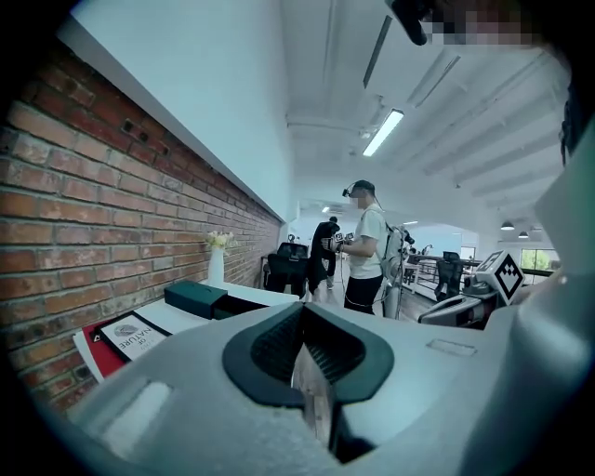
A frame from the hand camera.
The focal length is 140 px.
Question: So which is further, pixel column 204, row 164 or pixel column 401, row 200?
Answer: pixel column 401, row 200

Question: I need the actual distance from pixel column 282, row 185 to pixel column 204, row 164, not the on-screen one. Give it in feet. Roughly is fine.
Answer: 5 feet

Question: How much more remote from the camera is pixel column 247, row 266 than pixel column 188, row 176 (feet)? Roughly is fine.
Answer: 3 feet

